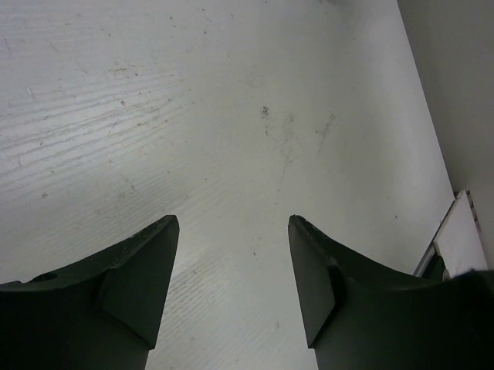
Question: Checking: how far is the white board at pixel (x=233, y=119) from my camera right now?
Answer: Looks like 22.8 cm.

